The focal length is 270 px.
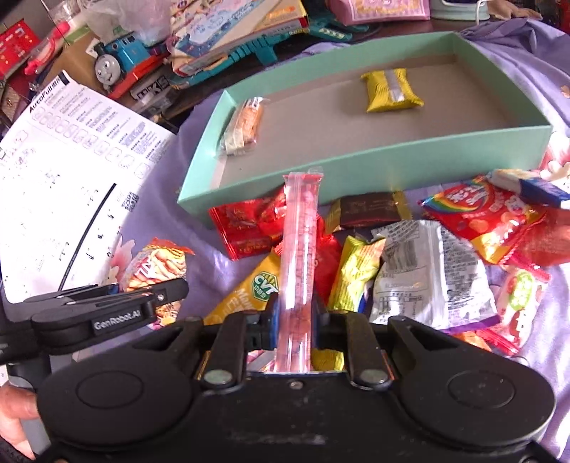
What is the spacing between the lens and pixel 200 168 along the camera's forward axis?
30.2cm

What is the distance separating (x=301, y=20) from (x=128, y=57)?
1.485 feet

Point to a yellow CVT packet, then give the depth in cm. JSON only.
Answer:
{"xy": [249, 296], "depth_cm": 22.3}

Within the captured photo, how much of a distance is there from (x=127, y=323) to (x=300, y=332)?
0.340ft

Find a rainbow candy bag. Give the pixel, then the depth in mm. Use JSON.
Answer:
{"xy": [488, 217], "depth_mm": 147}

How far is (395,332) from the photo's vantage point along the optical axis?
7.7cm

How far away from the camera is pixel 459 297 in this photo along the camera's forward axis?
141 millimetres

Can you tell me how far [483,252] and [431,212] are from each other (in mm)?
54

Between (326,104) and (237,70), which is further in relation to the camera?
(237,70)

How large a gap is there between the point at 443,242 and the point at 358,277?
0.210ft

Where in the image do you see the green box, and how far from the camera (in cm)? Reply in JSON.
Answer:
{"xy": [356, 167], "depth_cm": 20.9}

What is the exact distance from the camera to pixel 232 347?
68 millimetres

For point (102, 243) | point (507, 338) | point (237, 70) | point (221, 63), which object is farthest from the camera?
point (237, 70)

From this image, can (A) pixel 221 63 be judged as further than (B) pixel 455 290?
Yes

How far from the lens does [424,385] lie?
48 millimetres

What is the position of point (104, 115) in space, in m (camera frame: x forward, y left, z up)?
(0.513, 0.501, 0.318)

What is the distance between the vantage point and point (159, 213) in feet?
1.200

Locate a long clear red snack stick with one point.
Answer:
(298,256)

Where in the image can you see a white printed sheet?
(64,178)

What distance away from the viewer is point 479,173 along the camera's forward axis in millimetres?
197

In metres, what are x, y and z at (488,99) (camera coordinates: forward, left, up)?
(0.234, -0.244, 0.171)

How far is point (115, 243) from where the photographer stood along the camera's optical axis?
454 millimetres

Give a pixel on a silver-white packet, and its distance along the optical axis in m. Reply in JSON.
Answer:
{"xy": [431, 271], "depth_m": 0.154}
